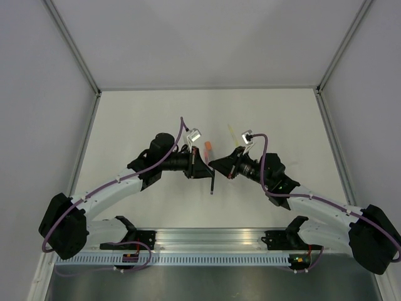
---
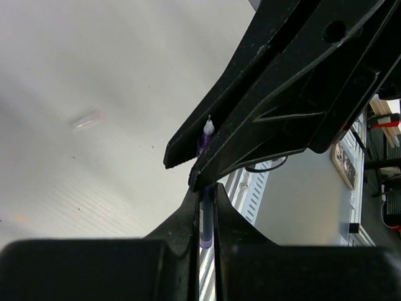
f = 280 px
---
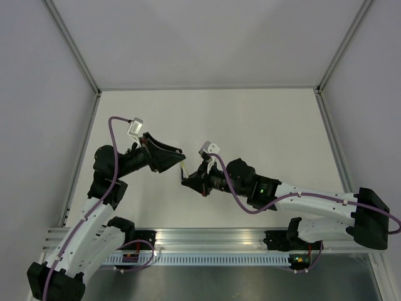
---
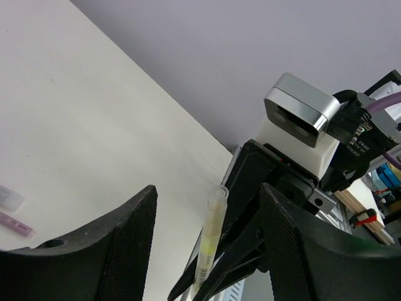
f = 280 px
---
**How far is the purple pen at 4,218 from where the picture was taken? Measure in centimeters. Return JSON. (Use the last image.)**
{"result_cm": 35.7}

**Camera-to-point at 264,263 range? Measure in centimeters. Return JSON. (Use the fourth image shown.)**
{"result_cm": 23.3}

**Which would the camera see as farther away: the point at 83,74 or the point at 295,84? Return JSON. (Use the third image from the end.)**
{"result": "point at 83,74"}

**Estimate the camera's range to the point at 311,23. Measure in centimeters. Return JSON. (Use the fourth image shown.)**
{"result_cm": 68.9}

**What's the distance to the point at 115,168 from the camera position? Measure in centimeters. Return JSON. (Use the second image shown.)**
{"result_cm": 31.7}

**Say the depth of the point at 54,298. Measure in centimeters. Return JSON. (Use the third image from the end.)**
{"result_cm": 3.2}

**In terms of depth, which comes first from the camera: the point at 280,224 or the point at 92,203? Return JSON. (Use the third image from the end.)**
{"result": "point at 92,203"}

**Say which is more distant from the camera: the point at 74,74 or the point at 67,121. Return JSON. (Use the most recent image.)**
{"result": "point at 74,74"}

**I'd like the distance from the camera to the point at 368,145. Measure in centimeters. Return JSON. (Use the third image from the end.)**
{"result_cm": 399.0}

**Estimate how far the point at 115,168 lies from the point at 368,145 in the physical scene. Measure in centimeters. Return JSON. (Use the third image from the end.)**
{"result_cm": 446.9}

